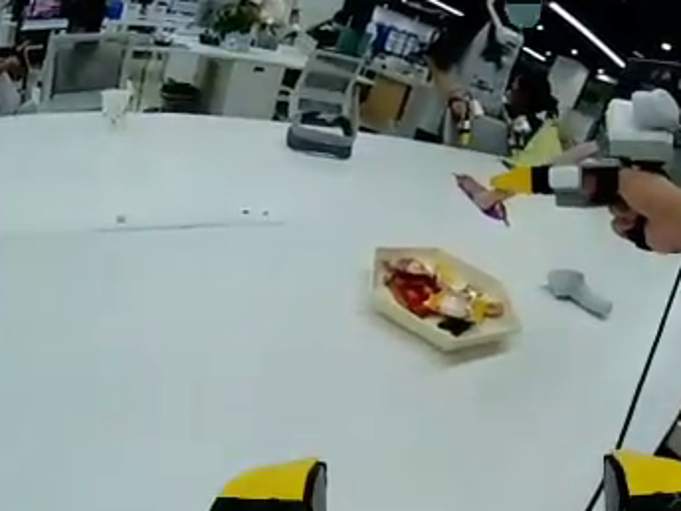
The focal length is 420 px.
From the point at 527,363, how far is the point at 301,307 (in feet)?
0.928

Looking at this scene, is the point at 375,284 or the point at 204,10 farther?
the point at 204,10

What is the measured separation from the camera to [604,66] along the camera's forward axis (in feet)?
14.218

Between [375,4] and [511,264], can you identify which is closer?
[511,264]

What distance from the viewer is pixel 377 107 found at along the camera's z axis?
4620 mm

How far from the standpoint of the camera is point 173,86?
3.349 m

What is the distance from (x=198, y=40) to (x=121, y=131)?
2611 mm

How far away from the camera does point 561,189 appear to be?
34.6cm

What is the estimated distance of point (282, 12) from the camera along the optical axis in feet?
11.877

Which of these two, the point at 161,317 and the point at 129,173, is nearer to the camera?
the point at 161,317

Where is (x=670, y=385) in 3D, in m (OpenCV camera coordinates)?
(0.494, 0.207, 0.476)

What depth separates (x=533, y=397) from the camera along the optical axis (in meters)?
0.417

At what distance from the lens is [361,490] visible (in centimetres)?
28.8

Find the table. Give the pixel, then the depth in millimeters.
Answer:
[111, 353], 344 millimeters

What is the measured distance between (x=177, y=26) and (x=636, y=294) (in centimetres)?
614.7

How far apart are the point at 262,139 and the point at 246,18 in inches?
97.11

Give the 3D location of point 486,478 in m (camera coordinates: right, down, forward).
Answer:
(0.116, 0.195, 0.312)

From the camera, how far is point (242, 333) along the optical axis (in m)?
0.415
